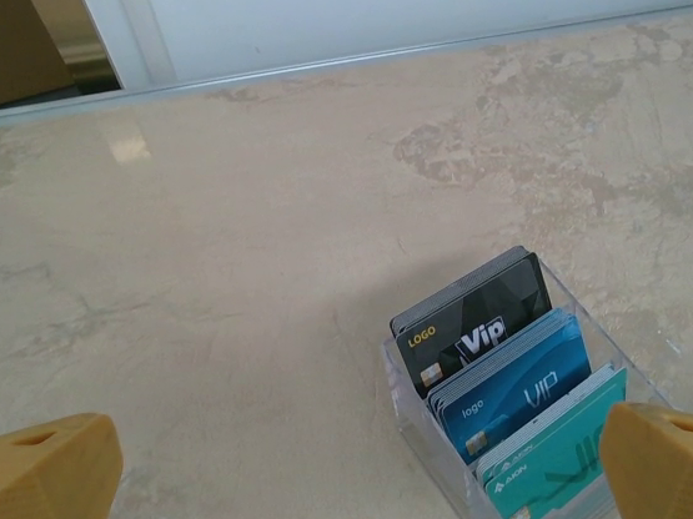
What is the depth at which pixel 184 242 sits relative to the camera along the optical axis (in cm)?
36.7

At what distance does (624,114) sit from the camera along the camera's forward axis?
43.6 cm

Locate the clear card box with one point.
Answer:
(512, 423)

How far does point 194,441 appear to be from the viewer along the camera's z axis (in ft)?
0.91

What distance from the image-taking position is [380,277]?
1.114ft

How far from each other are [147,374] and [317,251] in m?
0.14

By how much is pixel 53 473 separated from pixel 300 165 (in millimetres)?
356

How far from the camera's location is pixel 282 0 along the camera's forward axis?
0.54 m

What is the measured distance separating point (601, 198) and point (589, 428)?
212 millimetres

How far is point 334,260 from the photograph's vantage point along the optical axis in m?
0.35

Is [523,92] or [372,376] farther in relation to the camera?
[523,92]

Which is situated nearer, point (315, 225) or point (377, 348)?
point (377, 348)

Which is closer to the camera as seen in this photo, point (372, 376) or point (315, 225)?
point (372, 376)

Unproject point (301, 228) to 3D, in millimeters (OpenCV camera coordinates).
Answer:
(-34, -23, 370)

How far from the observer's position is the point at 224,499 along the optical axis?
10.11 inches

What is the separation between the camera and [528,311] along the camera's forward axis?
10.04 inches

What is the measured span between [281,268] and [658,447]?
11.36 inches

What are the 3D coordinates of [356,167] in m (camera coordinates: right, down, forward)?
(0.008, -0.077, 0.410)
